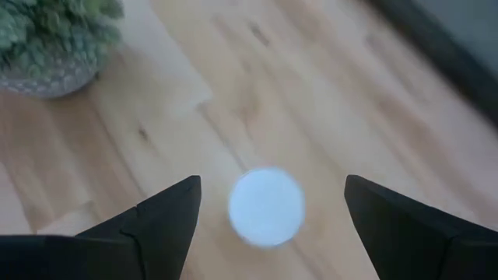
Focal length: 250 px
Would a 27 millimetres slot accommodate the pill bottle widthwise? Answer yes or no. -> no
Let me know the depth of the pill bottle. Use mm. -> 142 millimetres
